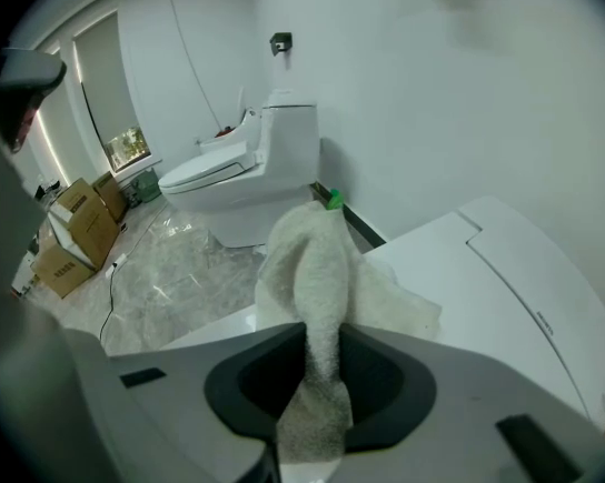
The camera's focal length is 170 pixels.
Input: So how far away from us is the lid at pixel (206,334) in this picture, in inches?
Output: It's 5.3 inches away.
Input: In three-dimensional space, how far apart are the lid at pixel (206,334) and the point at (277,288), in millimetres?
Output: Roughly 88 millimetres in a straight line.
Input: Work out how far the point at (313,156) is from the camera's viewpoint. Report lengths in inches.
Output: Approximately 24.2 inches.
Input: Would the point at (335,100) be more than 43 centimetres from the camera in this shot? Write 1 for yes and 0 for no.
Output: 1
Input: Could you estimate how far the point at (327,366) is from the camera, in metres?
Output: About 0.091 metres.
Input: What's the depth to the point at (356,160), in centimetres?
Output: 69.1 centimetres.
